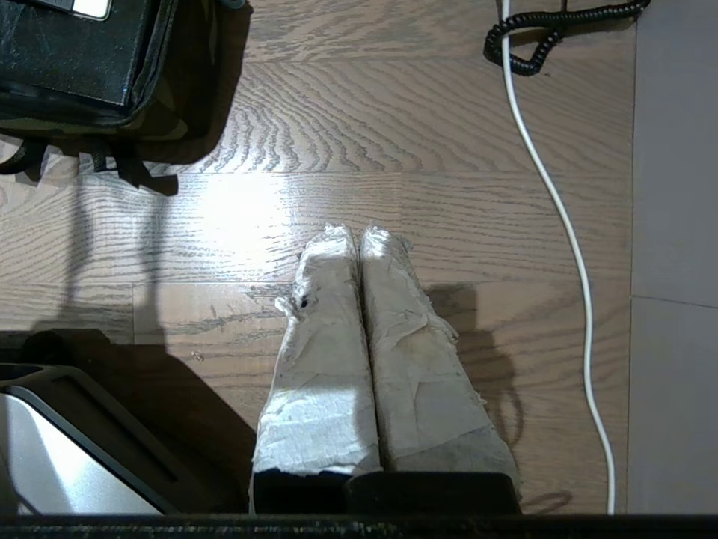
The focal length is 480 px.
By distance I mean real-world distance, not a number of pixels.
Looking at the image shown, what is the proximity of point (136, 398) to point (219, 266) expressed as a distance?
19.1 cm

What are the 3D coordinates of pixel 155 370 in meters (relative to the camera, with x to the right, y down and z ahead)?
(-0.247, 0.123, 0.565)

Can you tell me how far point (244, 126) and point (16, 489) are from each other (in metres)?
0.425

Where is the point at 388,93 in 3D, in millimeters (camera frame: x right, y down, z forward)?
(33, -206, 575)

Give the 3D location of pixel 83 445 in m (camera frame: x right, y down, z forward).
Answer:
(-0.220, 0.141, 0.366)

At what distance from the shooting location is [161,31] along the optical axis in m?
0.400

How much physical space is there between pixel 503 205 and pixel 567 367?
209 mm

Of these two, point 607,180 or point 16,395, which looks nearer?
point 16,395

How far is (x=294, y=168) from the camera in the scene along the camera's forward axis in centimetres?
57.0

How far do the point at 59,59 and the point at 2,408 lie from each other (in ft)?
0.989

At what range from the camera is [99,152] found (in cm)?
53.3

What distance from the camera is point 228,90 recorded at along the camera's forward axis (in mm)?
562

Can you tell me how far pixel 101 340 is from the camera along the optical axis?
1.835 feet

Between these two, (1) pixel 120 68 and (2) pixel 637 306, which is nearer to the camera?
(1) pixel 120 68

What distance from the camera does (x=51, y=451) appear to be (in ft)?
1.192

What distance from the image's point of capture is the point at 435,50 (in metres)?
0.576

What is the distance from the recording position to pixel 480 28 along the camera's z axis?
57.9 centimetres

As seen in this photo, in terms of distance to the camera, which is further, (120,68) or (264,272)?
(264,272)

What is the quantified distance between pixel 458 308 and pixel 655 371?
22.0 centimetres

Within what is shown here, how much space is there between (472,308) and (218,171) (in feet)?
1.126

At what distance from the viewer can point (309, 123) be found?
57.0 centimetres
